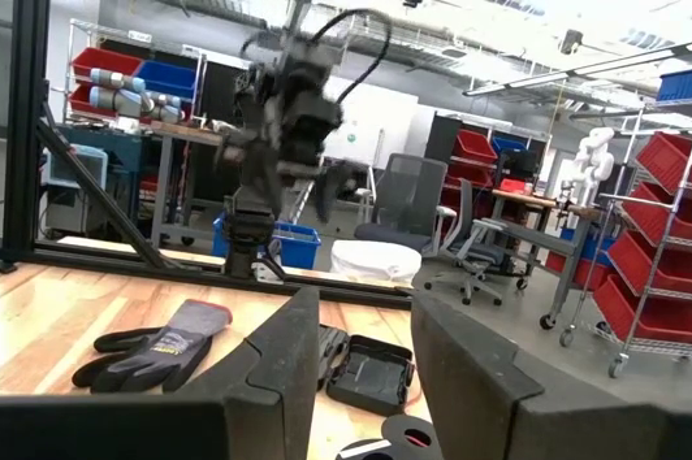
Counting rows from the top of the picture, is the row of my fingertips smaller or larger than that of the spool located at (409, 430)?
smaller

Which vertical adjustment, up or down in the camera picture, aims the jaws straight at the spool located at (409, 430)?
down

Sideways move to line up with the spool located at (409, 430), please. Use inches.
right by 2.5 in

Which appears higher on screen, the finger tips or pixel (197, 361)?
the finger tips

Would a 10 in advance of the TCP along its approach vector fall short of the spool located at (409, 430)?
no

